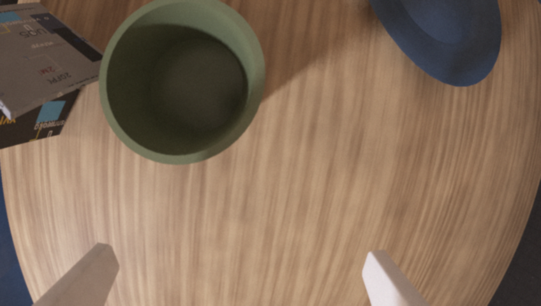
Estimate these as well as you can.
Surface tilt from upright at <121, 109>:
2 degrees
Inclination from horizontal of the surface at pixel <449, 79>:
14 degrees
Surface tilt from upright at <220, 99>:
90 degrees
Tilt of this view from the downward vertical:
13 degrees
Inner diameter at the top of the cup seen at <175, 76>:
8.1 cm
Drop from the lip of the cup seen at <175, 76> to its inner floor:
6.1 cm
